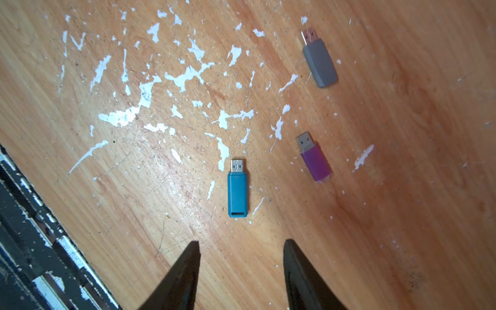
### I'd like to know the width of the matching teal-blue plastic usb drive seen at (237, 193). Report lengths in inches.
0.8

### The matching teal-blue plastic usb drive seen at (237, 193) — real length (inches)?
2.2

### i need the depth for the purple plastic usb drive seen at (315, 160)
Report lengths in inches.
6.8

### Say the depth of the grey plastic usb drive seen at (319, 63). Report lengths in inches.
6.7

### please estimate depth for the matching teal-blue plastic usb drive seen at (237, 193)
Report lengths in inches.
6.8

